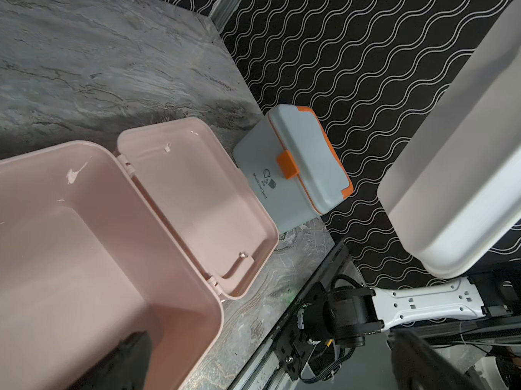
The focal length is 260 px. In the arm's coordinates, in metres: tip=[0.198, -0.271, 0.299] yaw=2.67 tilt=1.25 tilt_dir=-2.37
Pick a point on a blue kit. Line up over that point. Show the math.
Blue kit: pixel (294, 160)
Going straight down, the gripper lands at: (78, 389)
Offset right in the image ≈ 0.186 m
Offset up in the image ≈ 0.327 m
Image right, in the arm's axes = (cos(yaw), sin(yaw)) = (cos(2.67), sin(2.67)) = (-0.891, 0.454)
Image up, in the arm's axes = (-sin(yaw), cos(yaw)) = (-0.454, -0.891)
Move = offset right · image right + offset up · image up = 0.186 · (-0.891, 0.454) + 0.327 · (-0.454, -0.891) = (-0.314, -0.207) m
Goal = tip + move = (0.198, -0.271) + (-0.314, -0.207) = (-0.116, -0.478) m
Distance to move = √((-0.314)² + (-0.207)²) = 0.376 m
Lined up already (within 0.02 m)? 0.376 ≥ 0.02, so no
